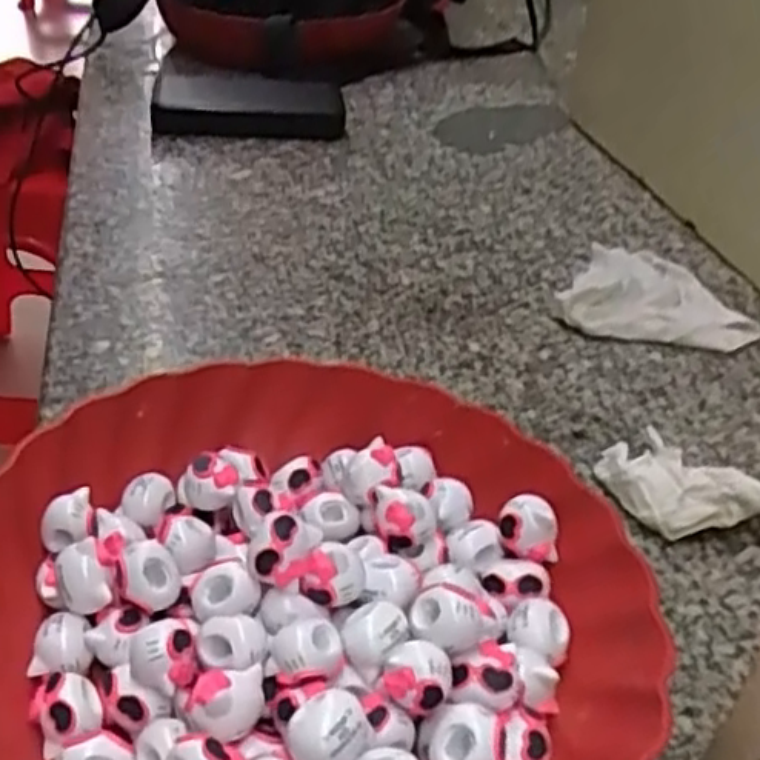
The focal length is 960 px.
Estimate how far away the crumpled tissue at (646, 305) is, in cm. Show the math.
Endpoints: (554, 298), (759, 326)
Physical size ≈ 12.7 cm
Size in pixels = √((759 − 554)² + (326 − 298)²) = 207 px
Distance from the camera = focal length × physical size ÷ size in pixels = 960 × 12.7 ÷ 207 = 58.9 cm
